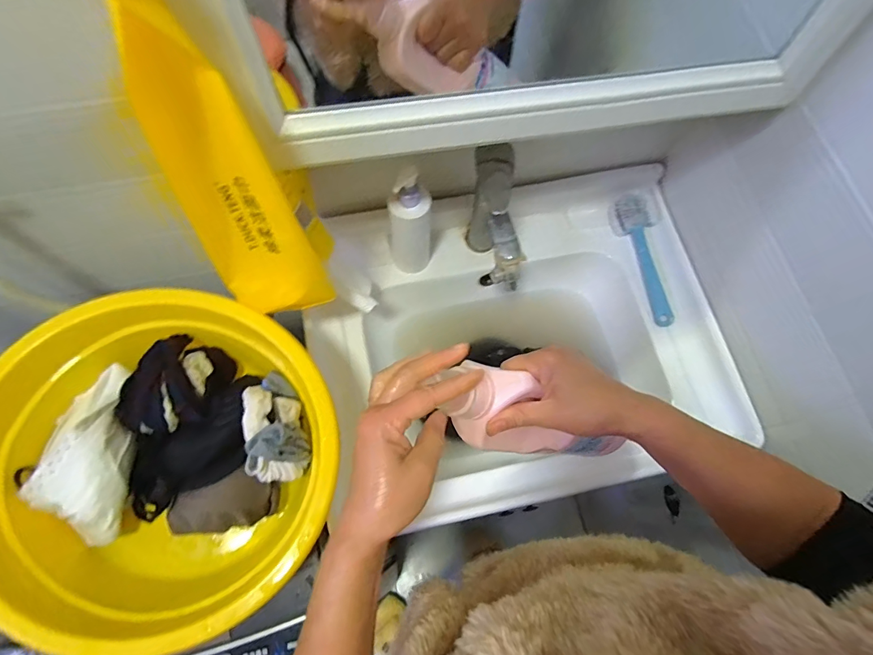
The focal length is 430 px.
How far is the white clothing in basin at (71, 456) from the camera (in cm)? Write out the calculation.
Edge pixels: (127, 369), (47, 513)
True size ≈ 17.8 cm
Apparent size = √((127 - 47)² + (513 - 369)²) = 165 px
Distance from the camera = focal length · true size / apparent size = 430 · 17.8 / 165 = 46.4 cm
